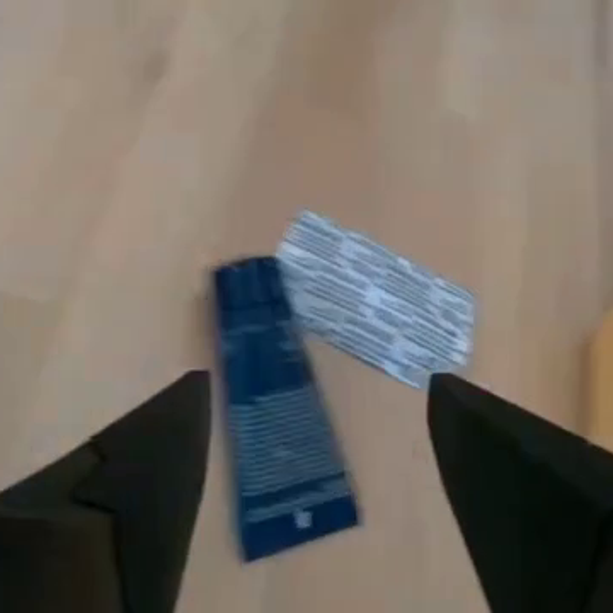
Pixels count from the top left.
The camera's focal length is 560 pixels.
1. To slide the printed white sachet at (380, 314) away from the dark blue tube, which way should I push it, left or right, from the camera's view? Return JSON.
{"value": "right"}
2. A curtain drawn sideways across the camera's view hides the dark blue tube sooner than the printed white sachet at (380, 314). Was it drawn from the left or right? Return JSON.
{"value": "left"}
